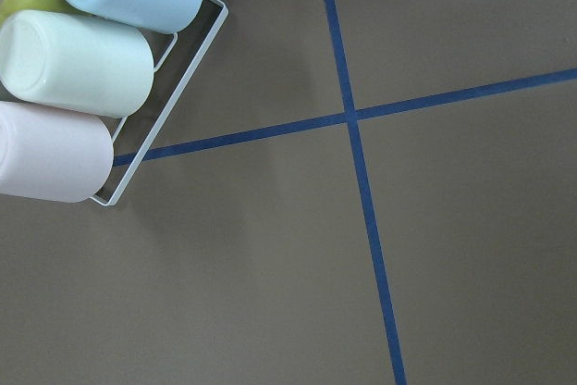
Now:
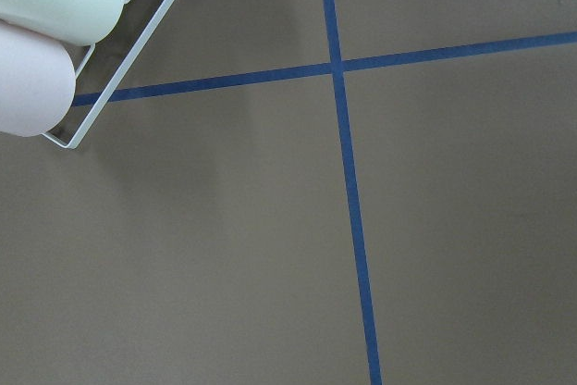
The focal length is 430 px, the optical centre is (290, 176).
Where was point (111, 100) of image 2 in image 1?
[145, 159]
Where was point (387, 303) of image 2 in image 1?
[414, 341]
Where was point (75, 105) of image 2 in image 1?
[113, 166]
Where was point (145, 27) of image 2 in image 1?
[173, 91]
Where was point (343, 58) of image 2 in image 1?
[356, 108]
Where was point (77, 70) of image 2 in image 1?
[113, 136]
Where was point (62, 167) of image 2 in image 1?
[104, 223]
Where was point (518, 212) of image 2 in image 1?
[539, 246]
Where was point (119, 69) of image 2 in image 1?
[152, 131]
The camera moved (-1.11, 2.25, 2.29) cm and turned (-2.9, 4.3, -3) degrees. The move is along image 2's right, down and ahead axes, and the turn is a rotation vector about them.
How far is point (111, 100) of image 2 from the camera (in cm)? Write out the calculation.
Match in image 1: (145, 159)
Lens distortion: small
Corrected for the turn = (145, 159) rotated by (2.9, -4.3, 3) degrees = (109, 128)
Disparity in y = 128 − 100 = 28 px
Pixels from centre = 128 − 176 = -48 px
Depth = (focal length × move down − pixels from centre × move ahead) / disparity = (430 × 2.25 − (-48) × 2.29) / 28 = (967.5 − (-109.92)) / 28 = 1077.42 / 28 = 38.5 cm
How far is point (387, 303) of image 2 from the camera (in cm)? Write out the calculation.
Match in image 1: (414, 341)
Lens distortion: small
Corrected for the turn = (414, 341) rotated by (2.9, -4.3, 3) degrees = (370, 319)
Disparity in x = 370 − 387 = -17 px
Pixels from centre = 370 − 290 = 80 px
Depth = (focal length × move right − pixels from centre × move ahead) / disparity = (430 × (-1.11) − 80 × 2.29) / (-17) = (-477.3 − 183.2) / (-17) = -660.5 / (-17) = 38.9 cm
